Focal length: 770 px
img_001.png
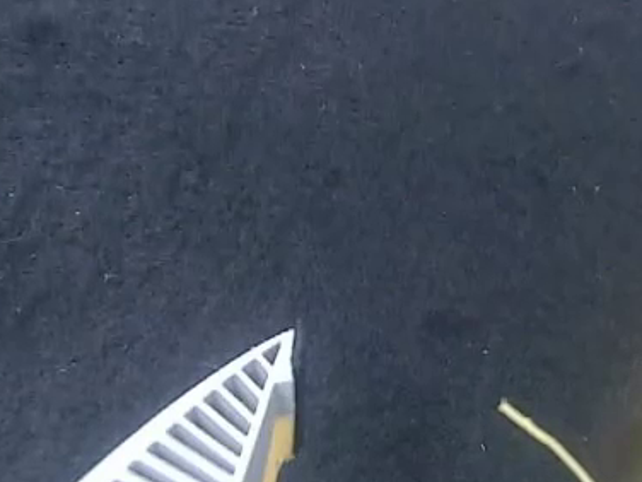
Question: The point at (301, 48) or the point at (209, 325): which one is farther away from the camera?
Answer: The point at (301, 48) is further.

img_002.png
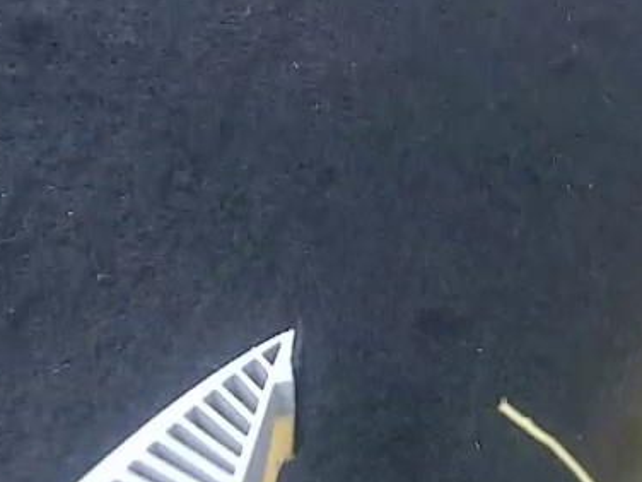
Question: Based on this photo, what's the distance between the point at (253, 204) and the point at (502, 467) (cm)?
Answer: Looks like 9.4 centimeters.

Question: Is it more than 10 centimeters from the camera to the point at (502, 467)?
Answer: yep

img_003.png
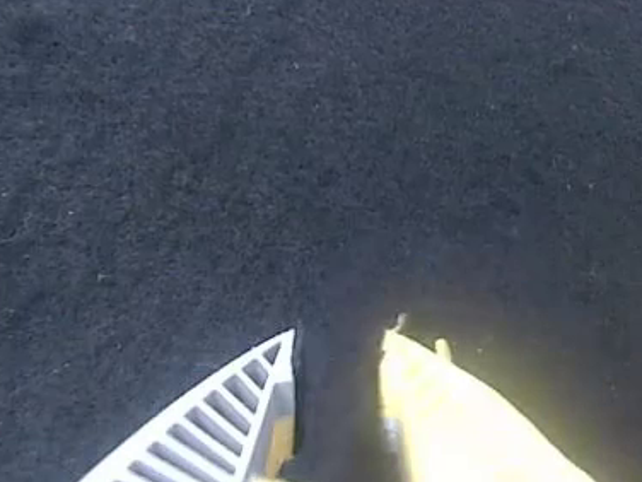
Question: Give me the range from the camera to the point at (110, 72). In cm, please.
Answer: 23.4 centimeters or so.

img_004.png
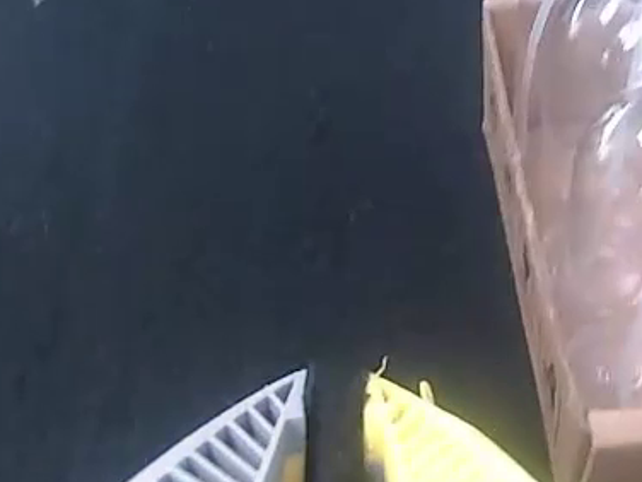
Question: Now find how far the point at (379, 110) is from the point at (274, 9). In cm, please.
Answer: Roughly 9.2 centimeters in a straight line.

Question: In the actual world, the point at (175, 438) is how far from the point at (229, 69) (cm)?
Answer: Somewhere around 16.9 centimeters.

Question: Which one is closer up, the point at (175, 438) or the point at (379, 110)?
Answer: The closer one is the point at (175, 438).

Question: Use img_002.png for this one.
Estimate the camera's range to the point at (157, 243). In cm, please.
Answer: It's about 20.4 centimeters away.

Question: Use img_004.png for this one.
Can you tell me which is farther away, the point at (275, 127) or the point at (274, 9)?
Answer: Farther: the point at (274, 9)

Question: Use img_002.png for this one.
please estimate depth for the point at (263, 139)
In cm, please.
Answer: That's 22.7 centimeters.

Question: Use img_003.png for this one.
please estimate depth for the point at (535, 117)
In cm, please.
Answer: Estimated at 24.4 centimeters.

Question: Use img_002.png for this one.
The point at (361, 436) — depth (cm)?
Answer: 18.1 centimeters from the camera.

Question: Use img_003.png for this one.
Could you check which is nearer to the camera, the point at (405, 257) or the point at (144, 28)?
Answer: The point at (405, 257) is the nearer one.

